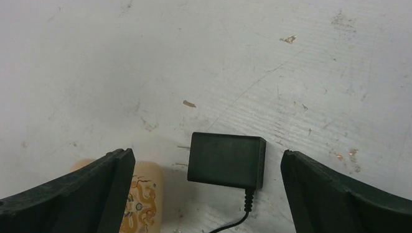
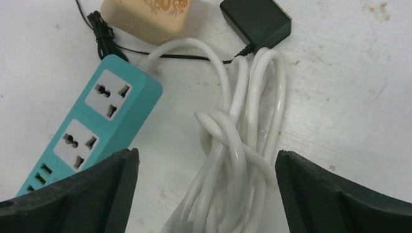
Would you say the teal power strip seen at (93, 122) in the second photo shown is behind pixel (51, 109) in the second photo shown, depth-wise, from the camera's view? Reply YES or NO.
NO.
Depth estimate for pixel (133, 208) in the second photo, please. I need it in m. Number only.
0.231
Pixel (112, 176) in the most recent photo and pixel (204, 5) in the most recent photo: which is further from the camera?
pixel (204, 5) in the most recent photo
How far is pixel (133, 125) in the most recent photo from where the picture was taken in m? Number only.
0.232
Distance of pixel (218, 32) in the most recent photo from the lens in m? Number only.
0.241
